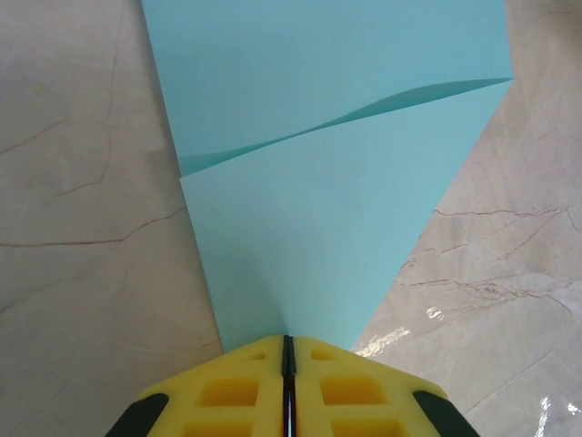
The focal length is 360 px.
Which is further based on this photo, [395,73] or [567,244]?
[567,244]

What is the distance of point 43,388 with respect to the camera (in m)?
0.070

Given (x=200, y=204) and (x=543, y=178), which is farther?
(x=543, y=178)

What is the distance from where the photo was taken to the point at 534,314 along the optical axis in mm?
150

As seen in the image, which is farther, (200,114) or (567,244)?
(567,244)

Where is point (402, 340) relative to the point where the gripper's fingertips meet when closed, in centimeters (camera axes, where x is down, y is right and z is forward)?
(0.4, 3.7, 2.3)

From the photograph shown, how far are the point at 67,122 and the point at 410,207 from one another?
0.085 meters

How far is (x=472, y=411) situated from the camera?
0.477ft

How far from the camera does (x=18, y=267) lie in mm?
64

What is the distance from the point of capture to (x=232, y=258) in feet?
0.264

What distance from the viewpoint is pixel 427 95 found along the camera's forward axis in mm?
96

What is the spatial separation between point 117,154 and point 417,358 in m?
0.111

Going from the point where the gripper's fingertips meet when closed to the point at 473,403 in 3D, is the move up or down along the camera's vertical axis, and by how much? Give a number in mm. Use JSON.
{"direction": "down", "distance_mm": 40}

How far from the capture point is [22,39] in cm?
5.7

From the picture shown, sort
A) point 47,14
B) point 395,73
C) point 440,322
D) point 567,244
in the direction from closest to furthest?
point 47,14
point 395,73
point 440,322
point 567,244

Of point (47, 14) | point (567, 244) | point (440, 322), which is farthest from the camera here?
point (567, 244)

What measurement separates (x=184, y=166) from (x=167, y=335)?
38 millimetres

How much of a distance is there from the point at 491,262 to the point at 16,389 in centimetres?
14.0

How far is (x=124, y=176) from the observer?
0.224ft

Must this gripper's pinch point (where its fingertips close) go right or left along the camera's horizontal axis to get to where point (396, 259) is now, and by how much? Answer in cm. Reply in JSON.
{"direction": "right", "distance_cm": 3.2}

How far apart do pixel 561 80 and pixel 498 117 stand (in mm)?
33

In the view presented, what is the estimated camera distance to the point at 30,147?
0.061 m

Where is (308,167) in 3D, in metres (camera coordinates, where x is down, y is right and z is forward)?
(-0.012, 0.005, 0.083)

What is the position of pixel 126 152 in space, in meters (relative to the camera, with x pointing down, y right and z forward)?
(-0.013, -0.030, 0.068)

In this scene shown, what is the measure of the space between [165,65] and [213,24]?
0.012m

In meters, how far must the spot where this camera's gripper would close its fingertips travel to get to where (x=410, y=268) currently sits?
0.046

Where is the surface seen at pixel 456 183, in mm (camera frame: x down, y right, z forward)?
(-11, 53, 110)
